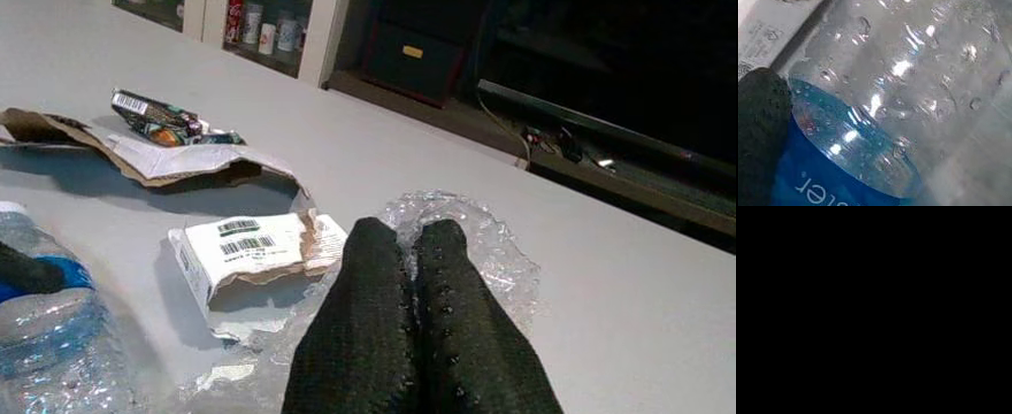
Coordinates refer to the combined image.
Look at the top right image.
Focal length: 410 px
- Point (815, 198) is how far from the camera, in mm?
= 97
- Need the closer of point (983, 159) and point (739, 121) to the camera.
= point (739, 121)
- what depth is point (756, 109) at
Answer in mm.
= 82
